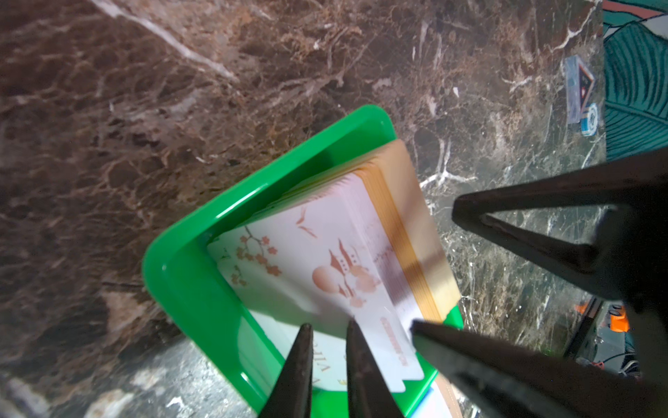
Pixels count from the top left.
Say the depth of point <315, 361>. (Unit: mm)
About 112 millimeters.
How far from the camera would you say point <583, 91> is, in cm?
Depth: 27.9 centimeters.
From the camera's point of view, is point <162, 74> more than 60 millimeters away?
yes
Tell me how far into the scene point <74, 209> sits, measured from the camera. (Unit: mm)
Roughly 81 millimeters.
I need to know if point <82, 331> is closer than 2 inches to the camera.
no
